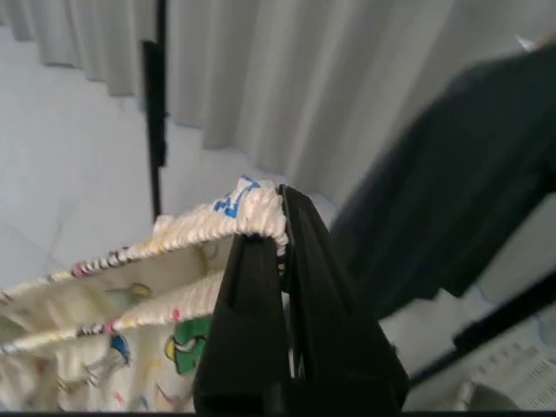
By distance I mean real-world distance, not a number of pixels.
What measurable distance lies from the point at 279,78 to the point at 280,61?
0.180 feet

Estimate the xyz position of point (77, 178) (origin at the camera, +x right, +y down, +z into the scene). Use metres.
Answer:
(-0.739, -0.109, 1.309)

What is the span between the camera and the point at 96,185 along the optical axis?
1307 millimetres

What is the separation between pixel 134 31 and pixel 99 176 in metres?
0.571

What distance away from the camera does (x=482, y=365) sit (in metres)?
0.710

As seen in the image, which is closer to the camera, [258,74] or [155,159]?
[155,159]

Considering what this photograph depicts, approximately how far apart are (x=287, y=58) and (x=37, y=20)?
4.002 feet

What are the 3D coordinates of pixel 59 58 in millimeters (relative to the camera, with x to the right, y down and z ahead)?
(-1046, -720, 1690)

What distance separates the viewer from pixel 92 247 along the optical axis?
1.150 meters

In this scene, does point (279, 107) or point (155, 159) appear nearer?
point (155, 159)

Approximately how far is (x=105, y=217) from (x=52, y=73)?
0.920 meters

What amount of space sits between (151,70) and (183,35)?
787 mm

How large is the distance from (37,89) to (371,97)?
142.4 centimetres

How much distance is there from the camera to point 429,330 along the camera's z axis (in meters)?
1.244

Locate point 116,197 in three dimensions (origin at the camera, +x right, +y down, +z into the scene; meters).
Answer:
(-0.582, -0.040, 1.298)

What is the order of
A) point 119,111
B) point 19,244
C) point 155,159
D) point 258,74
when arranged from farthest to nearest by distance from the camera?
1. point 119,111
2. point 258,74
3. point 19,244
4. point 155,159

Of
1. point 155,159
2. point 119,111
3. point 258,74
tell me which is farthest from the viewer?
point 119,111

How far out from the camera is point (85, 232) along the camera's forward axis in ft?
3.864

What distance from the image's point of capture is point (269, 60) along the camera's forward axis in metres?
1.241

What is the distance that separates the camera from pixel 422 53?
0.993 meters

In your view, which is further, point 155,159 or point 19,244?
point 19,244

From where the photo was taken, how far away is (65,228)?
1.166 metres

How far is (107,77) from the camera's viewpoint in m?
1.582
